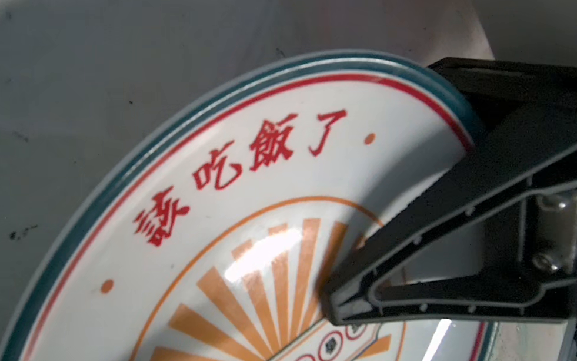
<question>So how much further back is the point at <290, 281> than the point at <103, 226>, then?
1) 0.109 m
2) 0.058 m
3) 0.031 m</question>
<answer>2) 0.058 m</answer>
<question>How far is the point at <300, 353> from where the picture was taken?
1) 0.138 m
2) 0.298 m</question>
<answer>1) 0.138 m</answer>
<question>Camera-to-point at <397, 297> range?
1) 0.228 m
2) 0.144 m</question>
<answer>2) 0.144 m</answer>
<question>What's the camera's distance to the point at <15, 265>?
1) 0.045 m
2) 0.155 m
3) 0.289 m
4) 0.083 m</question>
<answer>4) 0.083 m</answer>
<question>Compute the norm of the vector from the point at <6, 35> to the point at <397, 297>.
1) 0.079 m
2) 0.136 m</question>
<answer>2) 0.136 m</answer>
<question>What's the straight distance from the point at <103, 226> over to the point at <300, 353>?
1) 0.091 m
2) 0.064 m</question>
<answer>1) 0.091 m</answer>
<question>What distance is the point at <237, 164> from the camera at?
1) 0.047 m
2) 0.032 m
3) 0.098 m
4) 0.068 m</question>
<answer>3) 0.098 m</answer>
